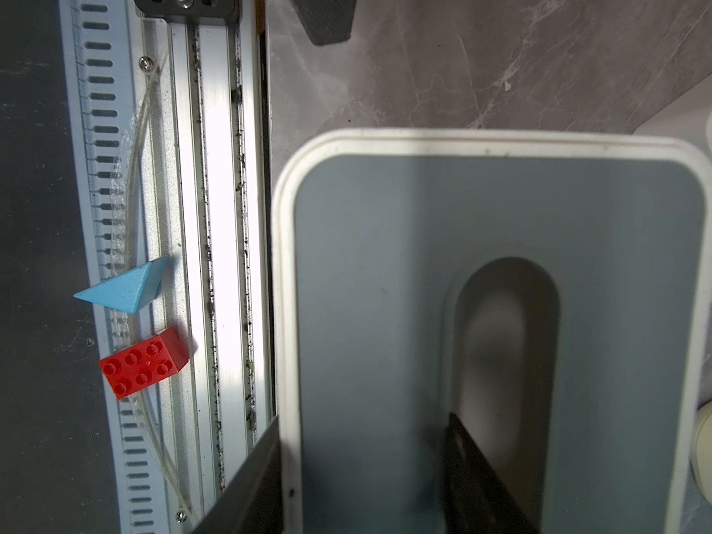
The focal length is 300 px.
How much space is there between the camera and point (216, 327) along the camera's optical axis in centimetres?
26.5

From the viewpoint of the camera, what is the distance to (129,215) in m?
0.24

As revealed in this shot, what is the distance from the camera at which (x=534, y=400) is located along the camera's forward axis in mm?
89

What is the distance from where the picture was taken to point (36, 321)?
0.25 m

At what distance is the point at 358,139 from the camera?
7.3 cm

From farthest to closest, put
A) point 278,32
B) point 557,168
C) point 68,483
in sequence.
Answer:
point 68,483 > point 278,32 > point 557,168

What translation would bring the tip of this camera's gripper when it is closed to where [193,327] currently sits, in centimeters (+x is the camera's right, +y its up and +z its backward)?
(-14.2, 0.1, -16.5)

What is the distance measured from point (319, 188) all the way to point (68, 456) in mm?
348

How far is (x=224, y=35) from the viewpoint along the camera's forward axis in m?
0.23

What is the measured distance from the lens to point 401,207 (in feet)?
0.25

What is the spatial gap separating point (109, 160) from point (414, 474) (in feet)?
0.94

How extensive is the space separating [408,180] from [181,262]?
9.33 inches

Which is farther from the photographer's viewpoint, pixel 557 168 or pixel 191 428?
pixel 191 428

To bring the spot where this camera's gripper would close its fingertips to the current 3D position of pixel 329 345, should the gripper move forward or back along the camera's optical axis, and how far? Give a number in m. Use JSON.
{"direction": "back", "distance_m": 0.017}

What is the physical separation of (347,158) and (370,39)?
0.22 meters

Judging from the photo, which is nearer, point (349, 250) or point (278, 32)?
point (349, 250)

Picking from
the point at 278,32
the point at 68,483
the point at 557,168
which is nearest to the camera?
the point at 557,168

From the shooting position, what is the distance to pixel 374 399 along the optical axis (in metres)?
0.08

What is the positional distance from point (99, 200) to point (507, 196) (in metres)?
0.29

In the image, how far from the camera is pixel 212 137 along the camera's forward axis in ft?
0.79

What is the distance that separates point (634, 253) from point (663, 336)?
2.5 cm

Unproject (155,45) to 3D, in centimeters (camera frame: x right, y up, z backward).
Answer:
(-15.1, 15.6, -22.7)

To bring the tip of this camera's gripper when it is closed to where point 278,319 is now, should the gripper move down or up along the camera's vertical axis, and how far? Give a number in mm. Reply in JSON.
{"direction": "up", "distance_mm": 36}

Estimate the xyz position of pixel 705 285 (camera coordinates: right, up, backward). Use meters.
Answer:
(0.100, -0.005, -0.082)

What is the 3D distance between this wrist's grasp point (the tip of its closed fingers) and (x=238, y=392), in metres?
0.21

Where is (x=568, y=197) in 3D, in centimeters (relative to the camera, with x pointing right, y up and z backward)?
(5.6, 1.7, -7.7)

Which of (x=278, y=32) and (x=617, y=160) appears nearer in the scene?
(x=617, y=160)
